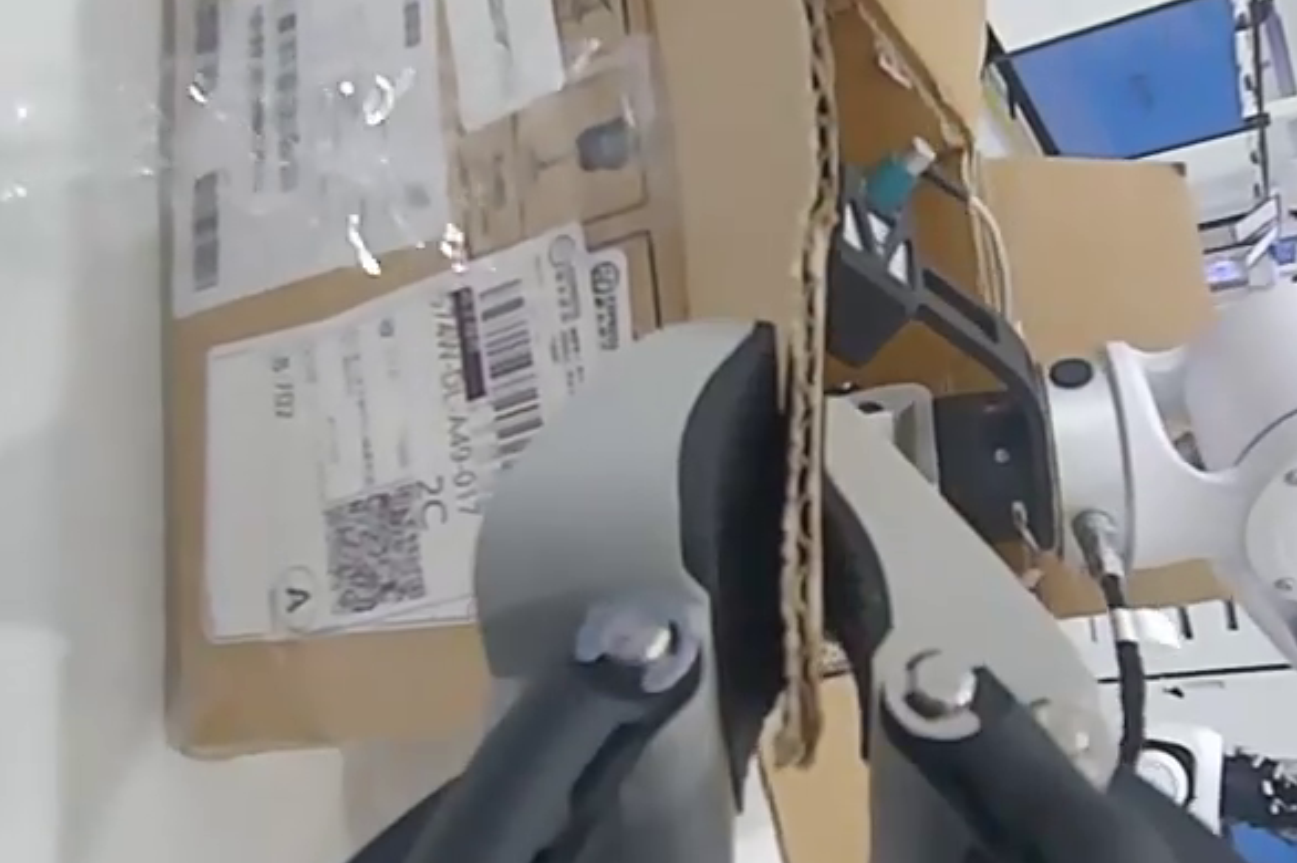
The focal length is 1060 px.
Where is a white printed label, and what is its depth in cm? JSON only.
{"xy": [361, 437], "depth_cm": 24.0}
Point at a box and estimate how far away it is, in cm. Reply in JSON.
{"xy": [530, 71], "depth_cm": 22.9}
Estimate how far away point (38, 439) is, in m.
0.248
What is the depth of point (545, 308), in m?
0.219
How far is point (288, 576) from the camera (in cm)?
24.4
